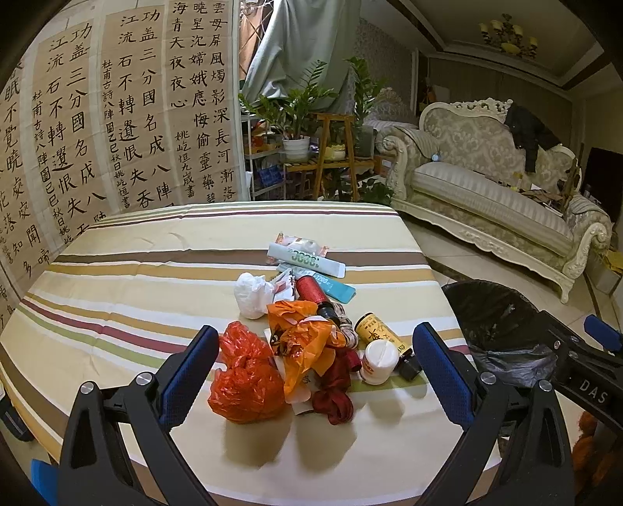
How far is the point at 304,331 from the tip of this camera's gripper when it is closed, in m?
0.016

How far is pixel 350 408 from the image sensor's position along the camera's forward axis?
13.9 cm

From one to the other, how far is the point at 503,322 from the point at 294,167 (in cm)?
114.9

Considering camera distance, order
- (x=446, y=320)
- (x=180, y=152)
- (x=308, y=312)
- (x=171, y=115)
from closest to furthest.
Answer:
(x=308, y=312), (x=446, y=320), (x=171, y=115), (x=180, y=152)

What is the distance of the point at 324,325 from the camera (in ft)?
0.468

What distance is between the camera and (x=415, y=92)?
349.8 cm

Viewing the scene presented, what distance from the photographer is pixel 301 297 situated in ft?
0.756

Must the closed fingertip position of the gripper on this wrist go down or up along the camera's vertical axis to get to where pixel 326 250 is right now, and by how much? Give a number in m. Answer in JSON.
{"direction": "up", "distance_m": 0.049}

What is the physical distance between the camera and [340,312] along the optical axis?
219 mm

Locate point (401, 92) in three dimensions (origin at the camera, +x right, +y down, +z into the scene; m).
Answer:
(1.590, -3.092, 3.332)

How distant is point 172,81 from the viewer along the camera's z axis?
0.609 m

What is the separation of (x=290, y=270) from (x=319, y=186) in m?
1.103

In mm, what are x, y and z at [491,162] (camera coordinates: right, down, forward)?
(1458, -815, 1437)

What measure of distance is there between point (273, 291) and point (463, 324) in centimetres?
37.7

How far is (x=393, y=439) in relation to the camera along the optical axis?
0.431 feet

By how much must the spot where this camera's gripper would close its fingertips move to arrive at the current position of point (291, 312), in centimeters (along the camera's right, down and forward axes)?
(-1.6, -0.1, 2.8)

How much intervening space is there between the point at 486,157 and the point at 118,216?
2.303 m

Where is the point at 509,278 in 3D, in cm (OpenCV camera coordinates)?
(128.5, 11.0, 118.1)

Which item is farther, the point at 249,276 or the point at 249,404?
the point at 249,276

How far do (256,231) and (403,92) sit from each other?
463.9cm

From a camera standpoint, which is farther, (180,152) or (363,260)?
(180,152)

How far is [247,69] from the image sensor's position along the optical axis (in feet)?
3.416

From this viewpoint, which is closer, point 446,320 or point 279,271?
point 446,320

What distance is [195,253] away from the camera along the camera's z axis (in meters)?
0.316

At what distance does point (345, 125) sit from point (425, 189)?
0.692m

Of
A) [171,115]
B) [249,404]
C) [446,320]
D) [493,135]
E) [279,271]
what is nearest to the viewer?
[249,404]

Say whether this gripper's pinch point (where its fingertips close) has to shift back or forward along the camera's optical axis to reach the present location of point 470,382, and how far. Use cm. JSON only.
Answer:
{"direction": "back", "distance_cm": 6.8}
